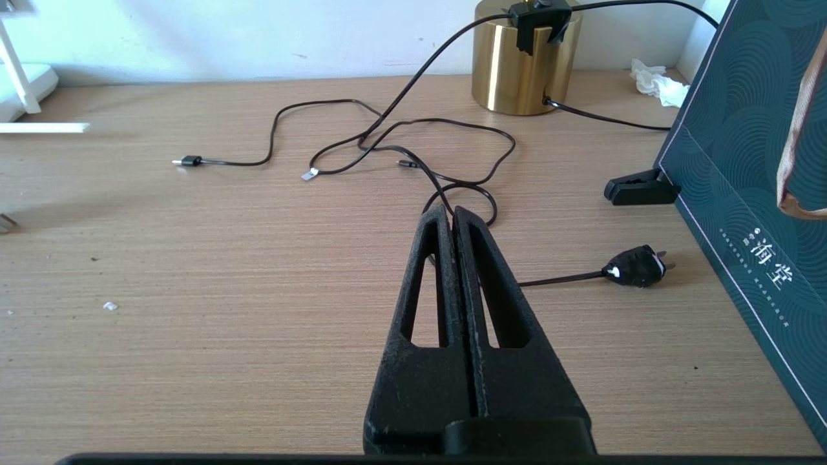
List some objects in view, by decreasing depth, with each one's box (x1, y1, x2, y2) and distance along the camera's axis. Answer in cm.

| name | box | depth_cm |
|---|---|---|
| white crumpled tissue | [630, 59, 688, 108] | 51.9 |
| gold metal cylinder | [472, 0, 581, 115] | 47.9 |
| black clip | [604, 169, 681, 205] | 39.0 |
| black power plug | [602, 245, 675, 288] | 33.5 |
| dark green box | [655, 0, 827, 451] | 33.4 |
| brown paper handle | [777, 28, 827, 220] | 25.9 |

